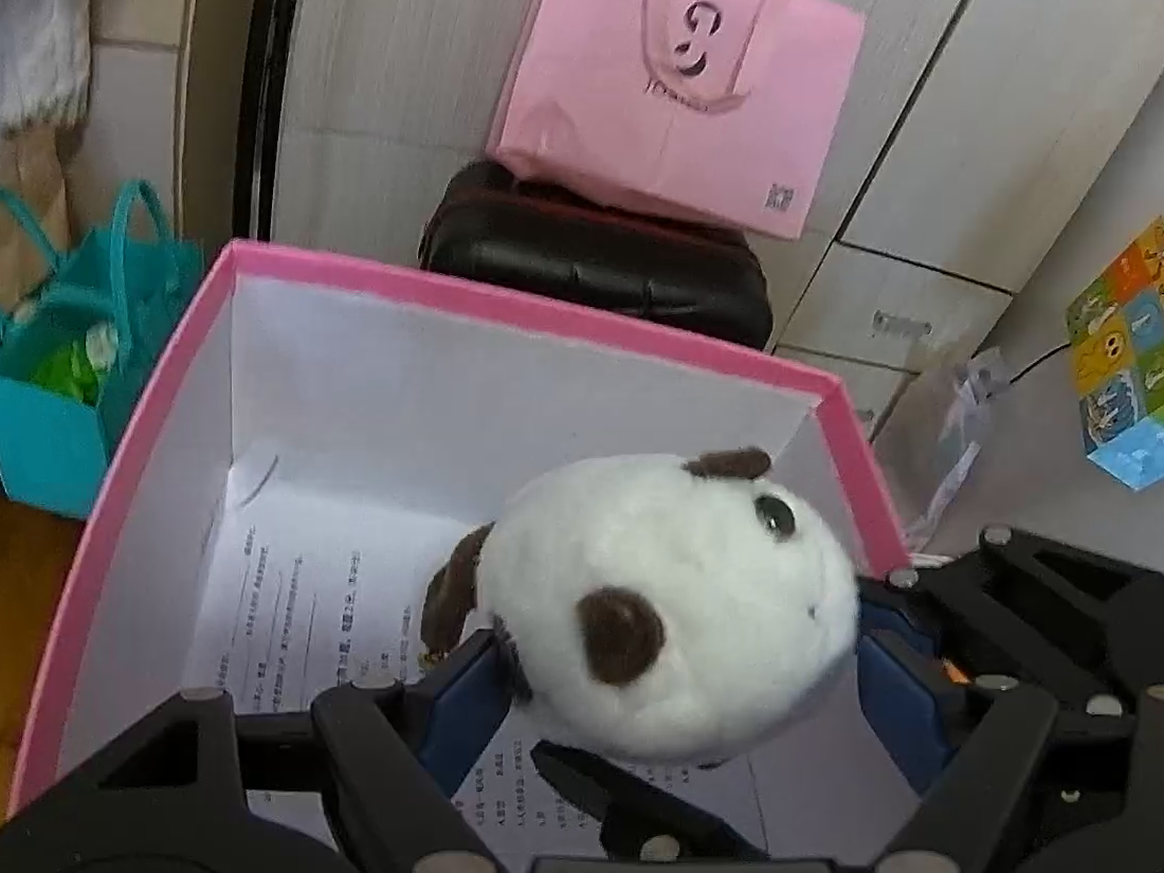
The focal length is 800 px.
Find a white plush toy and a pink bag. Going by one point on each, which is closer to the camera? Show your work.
White plush toy: at (668, 606), depth ≈ 12.7 cm
Pink bag: at (673, 80), depth ≈ 68.4 cm
Depths: 12.7 < 68.4
Closer to the camera: white plush toy
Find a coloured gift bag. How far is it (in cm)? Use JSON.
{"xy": [50, 439], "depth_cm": 58.9}
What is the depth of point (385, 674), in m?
0.243
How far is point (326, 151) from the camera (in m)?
0.776
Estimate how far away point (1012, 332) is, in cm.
114.3
